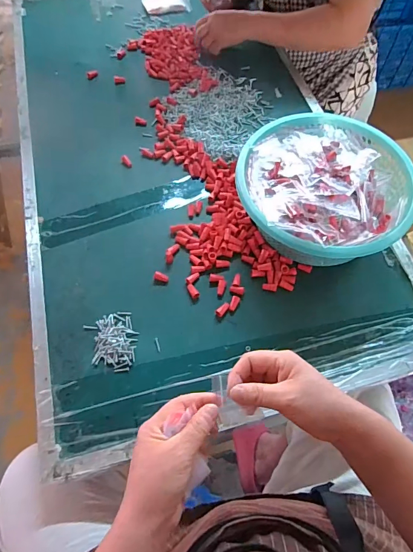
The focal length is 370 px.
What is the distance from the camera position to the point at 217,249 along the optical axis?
1.970ft

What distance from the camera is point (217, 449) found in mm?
1205

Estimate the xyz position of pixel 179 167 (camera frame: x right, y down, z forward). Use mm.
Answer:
(-49, -204, 706)

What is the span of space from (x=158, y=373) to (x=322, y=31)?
0.783 metres

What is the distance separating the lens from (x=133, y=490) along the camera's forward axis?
331 mm

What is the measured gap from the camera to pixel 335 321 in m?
0.557

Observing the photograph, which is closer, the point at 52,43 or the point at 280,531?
the point at 280,531

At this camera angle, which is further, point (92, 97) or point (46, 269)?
point (92, 97)

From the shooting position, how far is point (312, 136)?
61.3cm

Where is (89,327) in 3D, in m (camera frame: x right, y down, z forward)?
(-0.171, 0.075, 0.557)

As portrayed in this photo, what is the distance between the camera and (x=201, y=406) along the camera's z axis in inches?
14.62

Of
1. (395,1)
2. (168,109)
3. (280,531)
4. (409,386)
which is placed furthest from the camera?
(395,1)

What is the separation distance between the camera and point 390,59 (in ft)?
6.080

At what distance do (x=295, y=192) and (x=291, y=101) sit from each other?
0.354m

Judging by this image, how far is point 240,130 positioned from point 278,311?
39.1 centimetres

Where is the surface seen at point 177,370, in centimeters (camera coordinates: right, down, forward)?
(-4.0, 13.2, 52.6)

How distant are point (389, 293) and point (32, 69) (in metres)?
0.861

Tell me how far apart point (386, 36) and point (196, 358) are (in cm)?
198.8

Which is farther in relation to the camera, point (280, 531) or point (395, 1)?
point (395, 1)

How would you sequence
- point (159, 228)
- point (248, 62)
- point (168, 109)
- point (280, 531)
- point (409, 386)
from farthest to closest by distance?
1. point (409, 386)
2. point (248, 62)
3. point (168, 109)
4. point (159, 228)
5. point (280, 531)

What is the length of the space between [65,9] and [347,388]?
108.6 centimetres

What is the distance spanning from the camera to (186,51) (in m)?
0.847

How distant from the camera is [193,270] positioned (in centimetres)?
59.4
